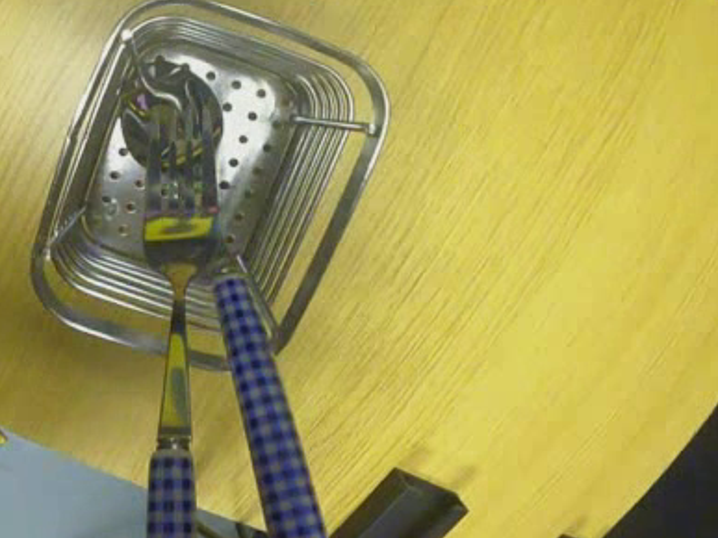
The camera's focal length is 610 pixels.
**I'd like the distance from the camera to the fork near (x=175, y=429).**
roughly 13.7 cm

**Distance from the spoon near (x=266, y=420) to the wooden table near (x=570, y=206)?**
roughly 21.8 cm

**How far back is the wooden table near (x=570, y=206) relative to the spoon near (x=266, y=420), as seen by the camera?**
roughly 15.4 cm

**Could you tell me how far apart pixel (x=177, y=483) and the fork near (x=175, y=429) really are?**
roughly 1.6 cm

